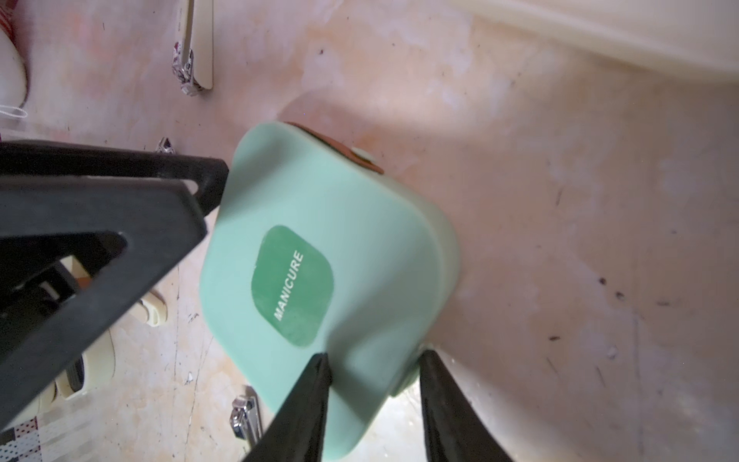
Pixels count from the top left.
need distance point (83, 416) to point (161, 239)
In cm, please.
41.1 centimetres.

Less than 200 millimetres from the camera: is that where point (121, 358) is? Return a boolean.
False

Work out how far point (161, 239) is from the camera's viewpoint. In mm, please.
74 millimetres.

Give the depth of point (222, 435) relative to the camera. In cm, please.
17.8 centimetres.

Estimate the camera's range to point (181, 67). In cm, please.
17.0 centimetres.

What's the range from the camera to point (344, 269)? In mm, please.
98 millimetres.

